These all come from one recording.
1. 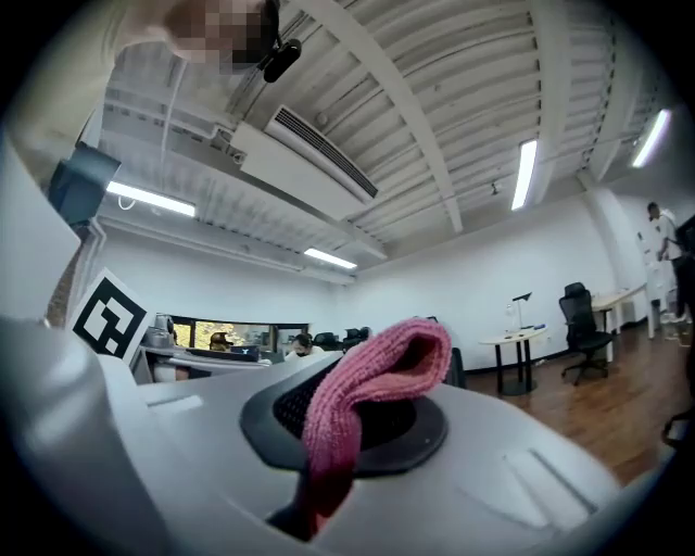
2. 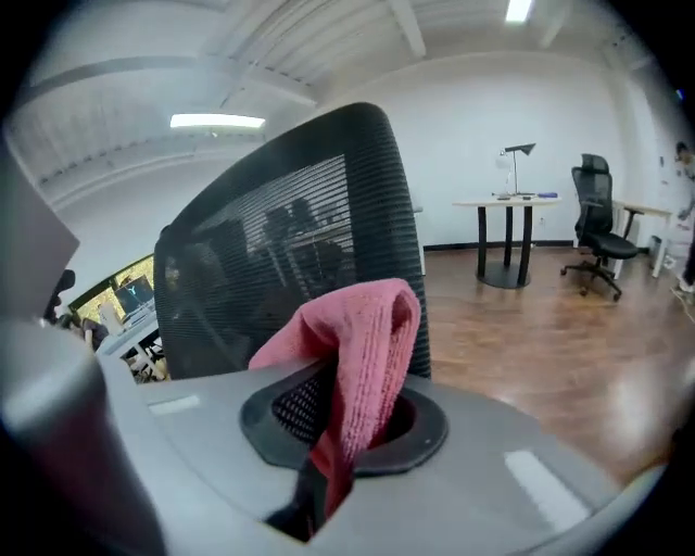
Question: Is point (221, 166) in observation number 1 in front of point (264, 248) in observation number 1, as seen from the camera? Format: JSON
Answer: {"result": true}

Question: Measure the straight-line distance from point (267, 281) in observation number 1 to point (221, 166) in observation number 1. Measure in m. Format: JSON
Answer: {"result_m": 2.48}

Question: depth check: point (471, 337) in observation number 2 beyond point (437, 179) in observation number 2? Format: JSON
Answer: {"result": false}

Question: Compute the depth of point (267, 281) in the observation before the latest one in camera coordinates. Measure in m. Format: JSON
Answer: {"result_m": 3.28}

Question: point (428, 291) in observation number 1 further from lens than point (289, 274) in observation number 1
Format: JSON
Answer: {"result": false}

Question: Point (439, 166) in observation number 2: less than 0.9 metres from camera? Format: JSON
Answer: {"result": false}

